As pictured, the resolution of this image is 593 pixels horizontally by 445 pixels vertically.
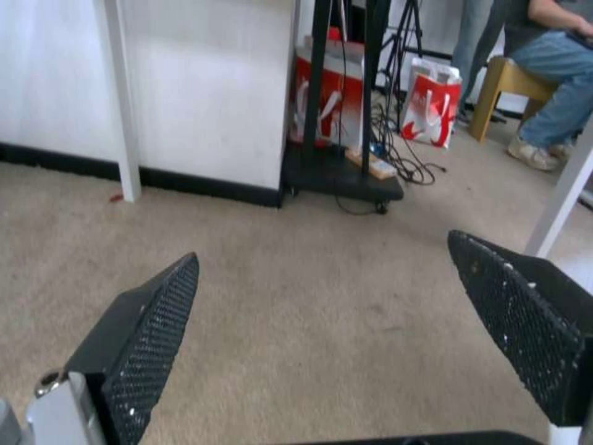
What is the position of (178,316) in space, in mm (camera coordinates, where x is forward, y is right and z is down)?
(99, -39, 22)

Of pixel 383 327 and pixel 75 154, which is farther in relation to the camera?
pixel 75 154

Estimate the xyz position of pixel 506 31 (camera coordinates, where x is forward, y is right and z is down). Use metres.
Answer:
(1.769, 1.255, -0.881)

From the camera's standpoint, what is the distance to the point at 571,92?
1.594 metres

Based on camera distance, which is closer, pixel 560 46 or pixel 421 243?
pixel 421 243

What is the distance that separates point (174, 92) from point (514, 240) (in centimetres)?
117.4

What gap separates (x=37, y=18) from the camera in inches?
30.54

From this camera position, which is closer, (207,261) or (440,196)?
(207,261)

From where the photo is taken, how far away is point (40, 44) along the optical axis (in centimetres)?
79.8

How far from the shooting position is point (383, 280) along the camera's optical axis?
776 mm

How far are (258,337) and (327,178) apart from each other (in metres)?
0.526

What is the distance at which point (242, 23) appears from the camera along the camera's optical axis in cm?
76.8

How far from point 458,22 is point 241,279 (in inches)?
105.04

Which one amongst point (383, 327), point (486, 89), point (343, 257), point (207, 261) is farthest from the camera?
point (486, 89)

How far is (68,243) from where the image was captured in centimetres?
70.9

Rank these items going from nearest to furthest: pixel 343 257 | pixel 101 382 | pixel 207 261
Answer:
pixel 101 382 → pixel 207 261 → pixel 343 257

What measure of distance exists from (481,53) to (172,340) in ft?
8.118

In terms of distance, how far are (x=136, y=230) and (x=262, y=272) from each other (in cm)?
34.5

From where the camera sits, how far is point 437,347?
63.8cm

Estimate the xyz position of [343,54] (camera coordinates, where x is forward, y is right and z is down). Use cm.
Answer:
(92.4, 14.7, -40.2)

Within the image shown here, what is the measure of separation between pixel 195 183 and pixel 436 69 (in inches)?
59.75

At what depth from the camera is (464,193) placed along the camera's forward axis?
128.8 cm

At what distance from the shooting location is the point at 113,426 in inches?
2.65
